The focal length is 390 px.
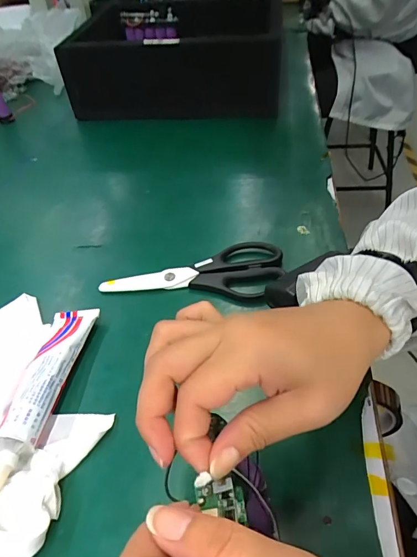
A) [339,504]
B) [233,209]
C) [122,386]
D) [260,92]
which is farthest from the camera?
[260,92]

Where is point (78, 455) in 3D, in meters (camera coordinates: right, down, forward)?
(-0.097, 0.132, 0.291)

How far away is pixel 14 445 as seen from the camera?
0.28 metres

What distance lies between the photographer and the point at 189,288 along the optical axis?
39.9 cm

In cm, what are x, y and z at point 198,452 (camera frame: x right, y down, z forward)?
(-0.5, 8.0, 18.0)

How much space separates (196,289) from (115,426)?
0.15 metres

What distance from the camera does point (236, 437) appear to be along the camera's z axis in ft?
0.61

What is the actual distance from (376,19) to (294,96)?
56.8 centimetres

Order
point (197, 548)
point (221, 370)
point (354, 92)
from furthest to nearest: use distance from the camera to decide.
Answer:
1. point (354, 92)
2. point (221, 370)
3. point (197, 548)

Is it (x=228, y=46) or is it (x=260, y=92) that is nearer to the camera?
(x=228, y=46)

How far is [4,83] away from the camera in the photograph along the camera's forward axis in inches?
30.41

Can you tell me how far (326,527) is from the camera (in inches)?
9.85

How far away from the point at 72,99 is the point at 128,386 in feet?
1.81

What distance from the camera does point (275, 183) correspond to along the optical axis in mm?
515

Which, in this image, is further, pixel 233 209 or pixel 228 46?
pixel 228 46

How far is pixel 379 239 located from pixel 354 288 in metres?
0.08

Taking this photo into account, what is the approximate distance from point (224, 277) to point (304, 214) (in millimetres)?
142

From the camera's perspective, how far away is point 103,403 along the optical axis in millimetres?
321

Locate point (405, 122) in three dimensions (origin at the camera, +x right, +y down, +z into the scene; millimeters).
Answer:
(647, -511, 1279)

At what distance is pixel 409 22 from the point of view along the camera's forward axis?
45.71 inches

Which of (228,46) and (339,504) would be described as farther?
(228,46)

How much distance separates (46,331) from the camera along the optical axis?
37.5 centimetres

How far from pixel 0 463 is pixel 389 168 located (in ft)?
5.10
